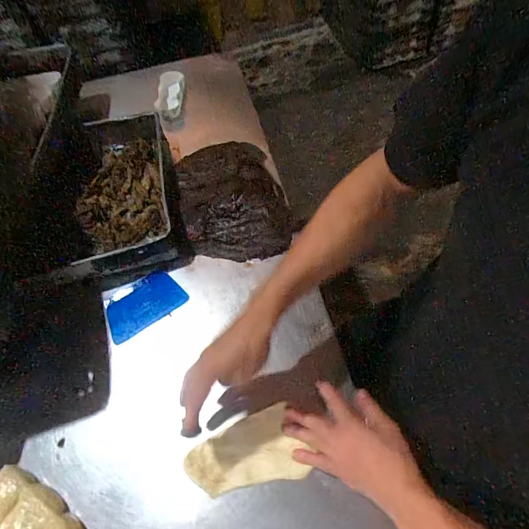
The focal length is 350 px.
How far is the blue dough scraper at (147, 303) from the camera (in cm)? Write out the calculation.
Edge pixels: (110, 335), (183, 289)
Physical span: about 14.1 cm
Span in pixels = sqrt((183 - 110)^2 + (335 - 289)^2) = 86 px
Depth = focal length * physical span / span in pixels = 350 * 14.1 / 86 = 57.4 cm
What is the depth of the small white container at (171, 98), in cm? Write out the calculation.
Edge pixels: (175, 71), (165, 119)
Physical span: about 11.9 cm
Span in pixels = sqrt((175 - 165)^2 + (119 - 71)^2) = 49 px
Depth = focal length * physical span / span in pixels = 350 * 11.9 / 49 = 85.0 cm
